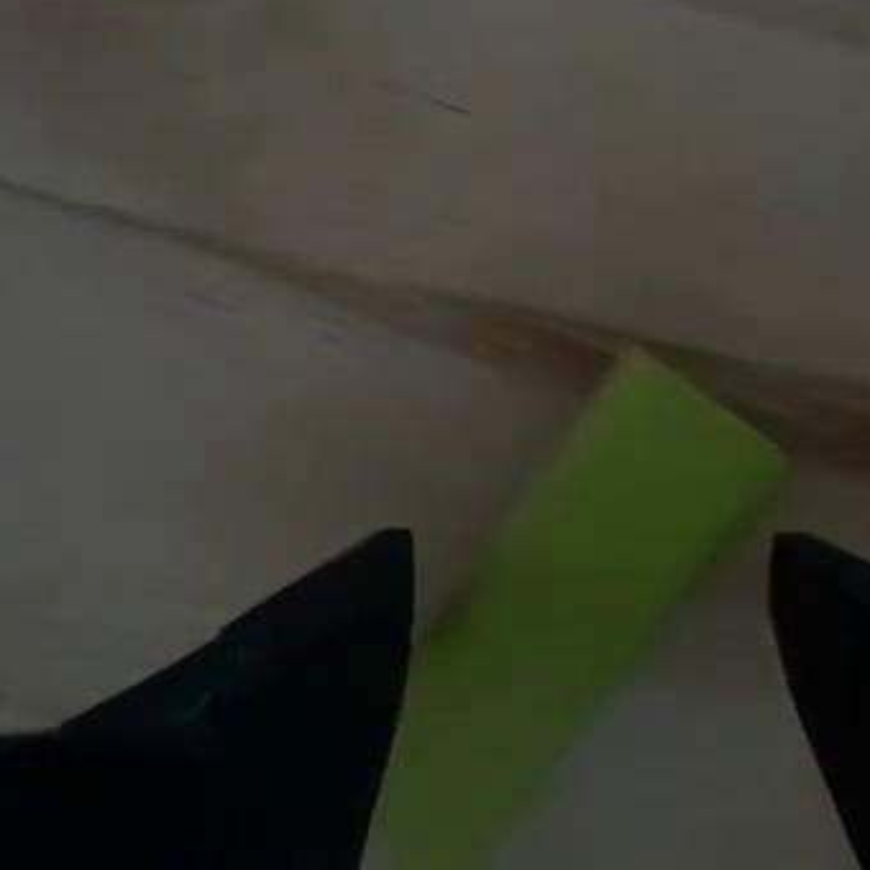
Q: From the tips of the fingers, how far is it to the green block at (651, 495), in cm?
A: 1.1
